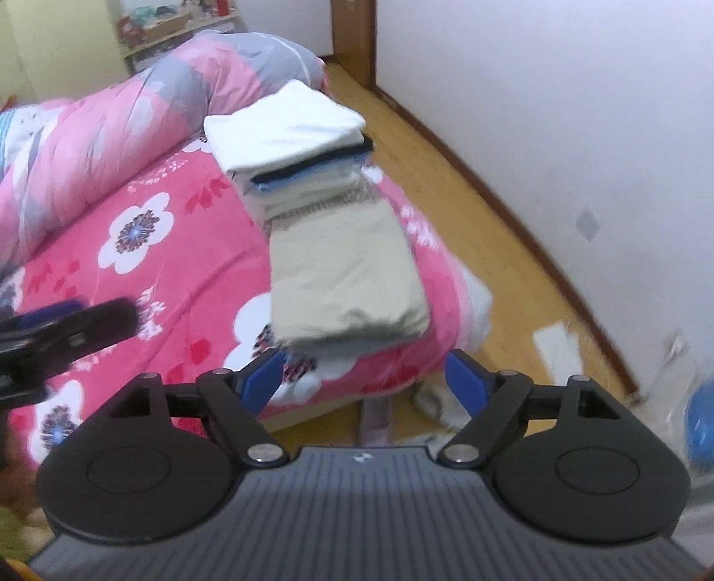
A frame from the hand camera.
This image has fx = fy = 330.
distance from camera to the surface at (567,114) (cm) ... 85.1
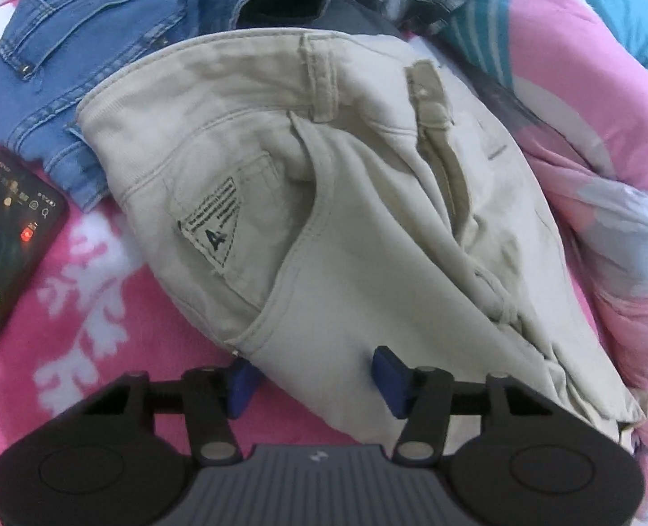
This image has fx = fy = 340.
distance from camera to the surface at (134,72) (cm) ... 9.4
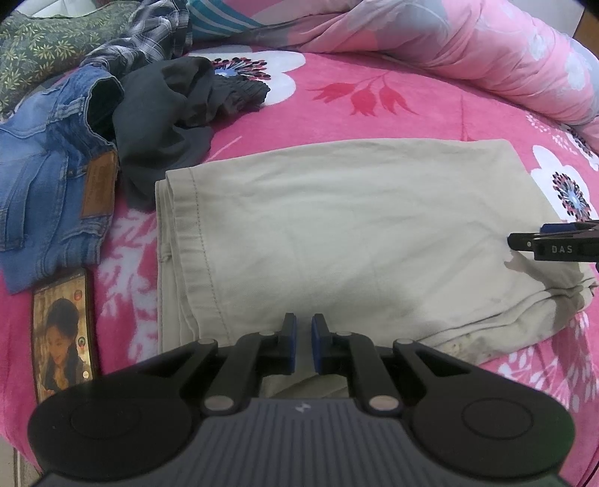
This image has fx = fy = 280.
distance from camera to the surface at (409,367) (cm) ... 7.7
